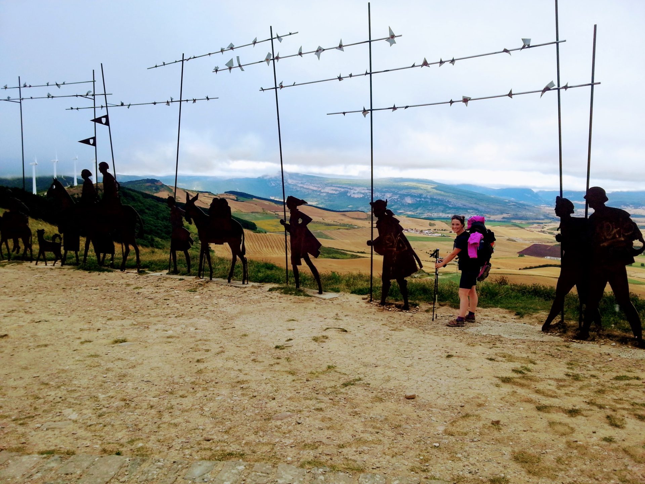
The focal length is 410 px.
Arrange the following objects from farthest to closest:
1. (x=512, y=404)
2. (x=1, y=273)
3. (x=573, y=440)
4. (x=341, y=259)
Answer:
(x=341, y=259)
(x=1, y=273)
(x=512, y=404)
(x=573, y=440)

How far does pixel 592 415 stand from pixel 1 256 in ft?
54.8

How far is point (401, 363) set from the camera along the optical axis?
223 inches

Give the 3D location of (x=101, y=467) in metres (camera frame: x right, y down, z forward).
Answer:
(-1.68, 1.72, 3.15)

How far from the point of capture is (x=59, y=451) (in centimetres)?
338

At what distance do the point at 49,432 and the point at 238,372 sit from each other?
2056 mm

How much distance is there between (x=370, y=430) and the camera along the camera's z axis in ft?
12.4

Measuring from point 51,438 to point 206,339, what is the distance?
3117mm

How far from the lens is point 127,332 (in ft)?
22.6

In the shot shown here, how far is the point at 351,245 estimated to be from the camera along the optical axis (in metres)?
34.0

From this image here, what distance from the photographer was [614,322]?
24.2 ft

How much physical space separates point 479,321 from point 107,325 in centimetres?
689

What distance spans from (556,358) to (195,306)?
679cm

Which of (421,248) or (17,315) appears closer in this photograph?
(17,315)

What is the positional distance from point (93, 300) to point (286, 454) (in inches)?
293

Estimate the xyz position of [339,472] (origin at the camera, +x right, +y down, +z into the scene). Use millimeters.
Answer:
(129, 1722, 3090)

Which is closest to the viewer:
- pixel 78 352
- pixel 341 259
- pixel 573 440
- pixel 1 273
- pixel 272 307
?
pixel 573 440

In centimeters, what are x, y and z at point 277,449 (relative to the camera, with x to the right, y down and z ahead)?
(-37, 172, 342)

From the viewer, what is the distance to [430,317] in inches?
330

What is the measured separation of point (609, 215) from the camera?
22.1 feet

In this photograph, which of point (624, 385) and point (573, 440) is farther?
point (624, 385)

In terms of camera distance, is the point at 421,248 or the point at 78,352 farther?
the point at 421,248

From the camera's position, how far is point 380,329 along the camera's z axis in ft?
24.1
